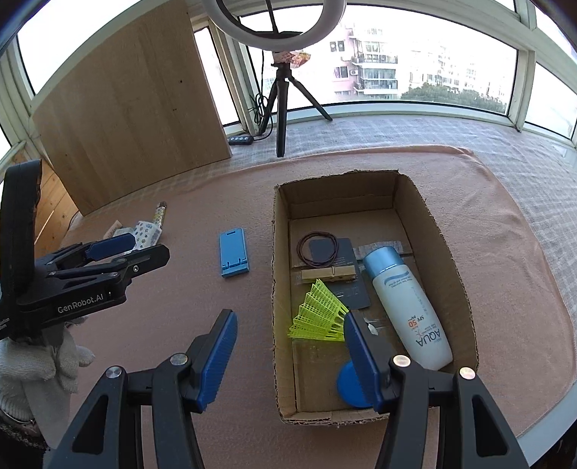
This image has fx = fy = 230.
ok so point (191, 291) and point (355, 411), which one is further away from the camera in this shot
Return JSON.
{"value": "point (191, 291)"}
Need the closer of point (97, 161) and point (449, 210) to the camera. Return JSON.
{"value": "point (449, 210)"}
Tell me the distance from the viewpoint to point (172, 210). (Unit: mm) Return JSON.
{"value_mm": 418}
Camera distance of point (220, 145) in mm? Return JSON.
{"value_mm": 478}
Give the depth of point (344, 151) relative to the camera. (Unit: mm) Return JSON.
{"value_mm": 422}
